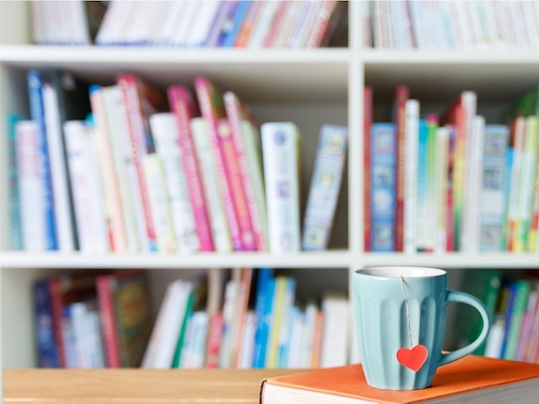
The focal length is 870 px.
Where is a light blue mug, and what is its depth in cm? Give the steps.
Location: (406, 325)
Opposite edges: (405, 266), (407, 389)
Size in the image = sqrt((407 - 405)^2 + (389 - 266)^2) = 123 px
True size: about 10.4 cm
Distance from the camera = focal length * true size / size in the image = 870 * 10.4 / 123 = 73.6 cm
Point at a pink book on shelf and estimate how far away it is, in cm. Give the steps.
Location: (138, 133)
Opposite edges: (134, 75), (150, 248)
Size in the image = sqrt((150 - 134)^2 + (248 - 75)^2) = 174 px
True size: about 25.9 cm
Distance from the camera = focal length * true size / size in the image = 870 * 25.9 / 174 = 129.5 cm
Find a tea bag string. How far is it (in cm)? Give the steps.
Location: (407, 309)
Opposite edges: (402, 275), (411, 346)
Size in the image = sqrt((411 - 402)^2 + (346 - 275)^2) = 72 px
True size: about 6.1 cm
Distance from the camera = focal length * true size / size in the image = 870 * 6.1 / 72 = 73.7 cm
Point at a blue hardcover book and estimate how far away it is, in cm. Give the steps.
Location: (44, 151)
Opposite edges: (34, 69), (54, 248)
Size in the image = sqrt((54 - 34)^2 + (248 - 69)^2) = 180 px
True size: about 26.9 cm
Distance from the camera = focal length * true size / size in the image = 870 * 26.9 / 180 = 130.0 cm
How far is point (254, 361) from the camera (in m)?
1.35
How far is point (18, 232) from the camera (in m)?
1.31
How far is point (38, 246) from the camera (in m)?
1.31
